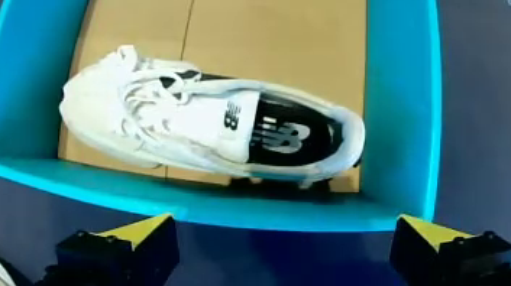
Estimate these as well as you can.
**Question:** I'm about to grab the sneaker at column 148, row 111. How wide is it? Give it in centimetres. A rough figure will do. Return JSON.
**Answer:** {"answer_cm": 7}

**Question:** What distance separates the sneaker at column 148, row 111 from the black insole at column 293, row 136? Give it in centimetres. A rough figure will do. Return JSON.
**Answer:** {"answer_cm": 13}

